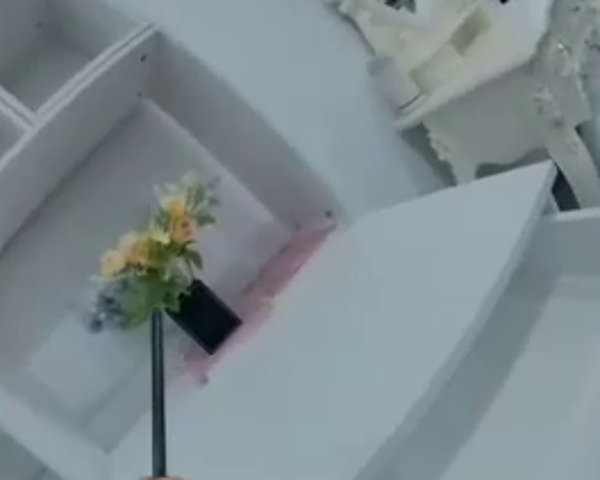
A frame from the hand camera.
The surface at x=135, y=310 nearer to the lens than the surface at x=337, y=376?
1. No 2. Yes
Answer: 1
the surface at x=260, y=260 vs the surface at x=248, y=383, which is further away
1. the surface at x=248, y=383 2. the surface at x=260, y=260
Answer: 2
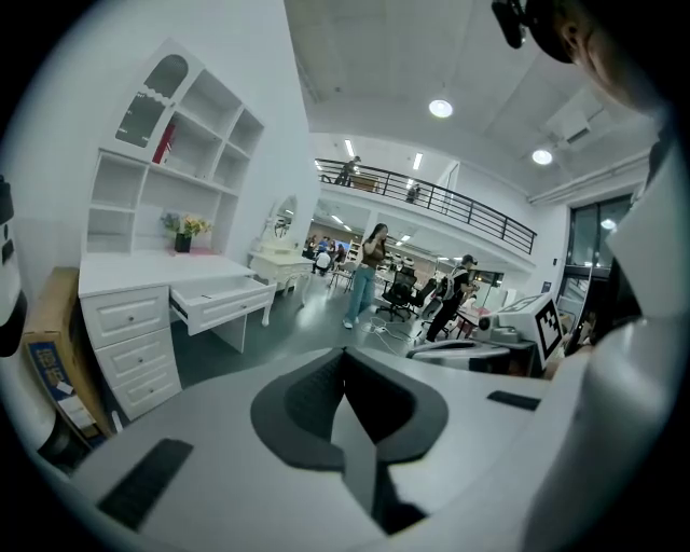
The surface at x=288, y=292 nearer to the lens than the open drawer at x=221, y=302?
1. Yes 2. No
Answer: 2
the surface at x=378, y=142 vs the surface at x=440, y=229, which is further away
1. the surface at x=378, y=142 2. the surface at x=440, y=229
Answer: 1
